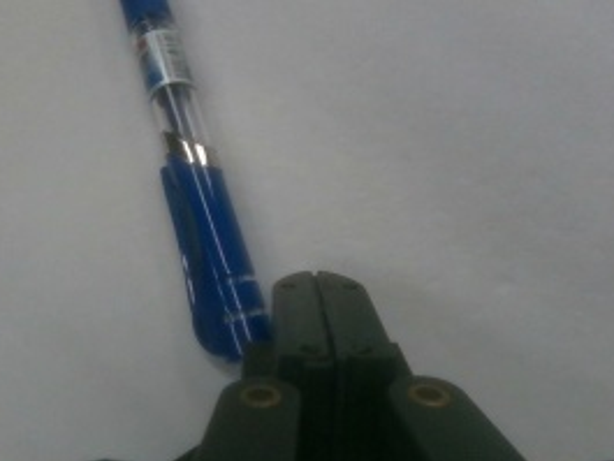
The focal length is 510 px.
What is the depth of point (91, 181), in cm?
12.7
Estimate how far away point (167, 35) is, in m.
0.127
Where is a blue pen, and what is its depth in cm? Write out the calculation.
Location: (200, 237)
Edges: (163, 185), (219, 171)
Size in the image = sqrt((219 - 163)**2 + (185 - 171)**2) = 58 px
True size ~ 1.4 cm
Depth = focal length * true size / size in the image = 510 * 1.4 / 58 = 12.3 cm
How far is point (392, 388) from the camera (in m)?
0.071
